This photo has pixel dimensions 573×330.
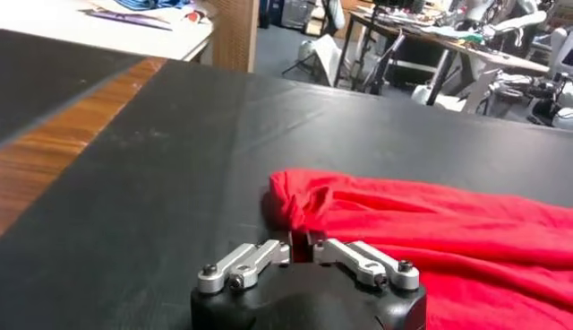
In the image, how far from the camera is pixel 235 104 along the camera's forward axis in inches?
16.18

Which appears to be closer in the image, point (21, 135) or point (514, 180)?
point (21, 135)

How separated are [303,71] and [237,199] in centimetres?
344.3

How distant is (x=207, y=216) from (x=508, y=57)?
1729 millimetres

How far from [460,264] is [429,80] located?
3.983 m

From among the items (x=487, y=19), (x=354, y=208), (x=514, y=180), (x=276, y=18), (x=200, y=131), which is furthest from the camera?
(x=276, y=18)

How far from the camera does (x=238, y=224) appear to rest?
22.7 centimetres

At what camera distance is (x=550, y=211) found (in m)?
0.290

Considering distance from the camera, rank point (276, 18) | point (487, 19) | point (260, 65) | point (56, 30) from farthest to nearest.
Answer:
point (276, 18) → point (260, 65) → point (487, 19) → point (56, 30)

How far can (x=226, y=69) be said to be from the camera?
1.713 feet

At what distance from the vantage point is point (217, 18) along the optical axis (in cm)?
96.3

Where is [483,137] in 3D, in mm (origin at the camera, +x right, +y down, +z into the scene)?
(325, -46, 482)

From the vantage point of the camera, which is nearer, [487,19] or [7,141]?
[7,141]

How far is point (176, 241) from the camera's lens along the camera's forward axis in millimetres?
203

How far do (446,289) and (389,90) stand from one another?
3601 millimetres

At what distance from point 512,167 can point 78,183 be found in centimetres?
51.2

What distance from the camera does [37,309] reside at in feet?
0.494

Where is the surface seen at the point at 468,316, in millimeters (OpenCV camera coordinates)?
(119, 99, 191)

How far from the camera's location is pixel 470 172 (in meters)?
0.372

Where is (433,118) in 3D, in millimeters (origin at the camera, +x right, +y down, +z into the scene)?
(257, -82, 512)

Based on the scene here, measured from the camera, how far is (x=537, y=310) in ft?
0.628

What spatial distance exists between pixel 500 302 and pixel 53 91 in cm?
47.9
